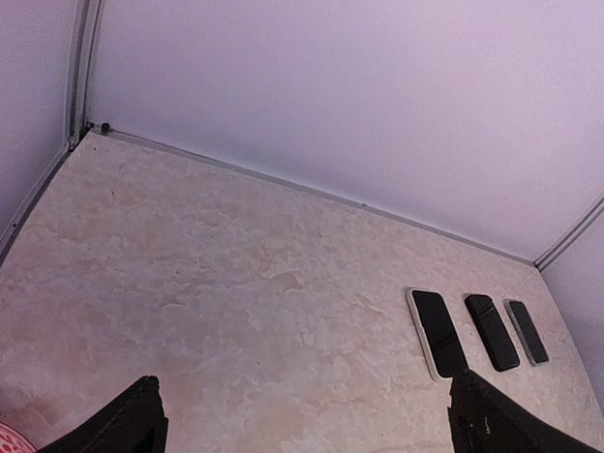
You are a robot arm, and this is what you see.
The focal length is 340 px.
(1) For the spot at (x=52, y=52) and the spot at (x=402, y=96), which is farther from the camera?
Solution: The spot at (x=402, y=96).
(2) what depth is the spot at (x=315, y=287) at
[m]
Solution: 0.432 metres.
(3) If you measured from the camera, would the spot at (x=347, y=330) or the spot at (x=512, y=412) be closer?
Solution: The spot at (x=512, y=412).
